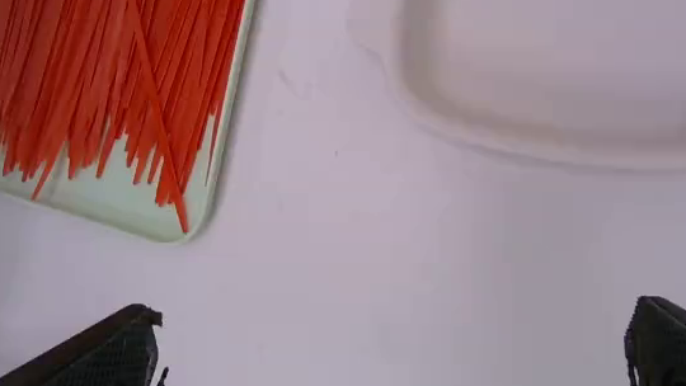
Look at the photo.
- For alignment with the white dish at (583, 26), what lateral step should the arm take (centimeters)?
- Right by 10.8 centimeters
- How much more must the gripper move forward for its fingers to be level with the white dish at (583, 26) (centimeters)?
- 21.6 centimeters
